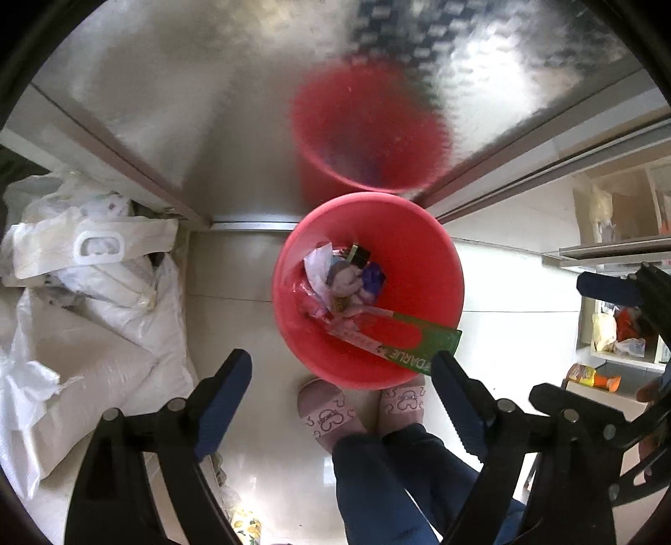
### Judging by depth only, is the surface at (294, 493) nearer to the viewer than the surface at (441, 356)?
No

### What is the distance between the camera and the surface at (183, 126), in centimeters? Round it. Just the number.
12

### Let me know the depth of the surface at (282, 418). Report lengths in centimeters. Round it. Just the number.
38

### In this image, which is closer: the surface at (279, 227) or the surface at (382, 116)?
surface at (382, 116)

### What is the direct line distance between the surface at (282, 418) and the surface at (183, 126), in centimeters? Round it. Just the number.
42

### Looking at this photo, what's the depth of the surface at (143, 302), in centimeters? Round it. Just the number.
25

### distance the surface at (143, 302) and the surface at (382, 116)
Report lengths in centimeters. Round it. Just the number.
32

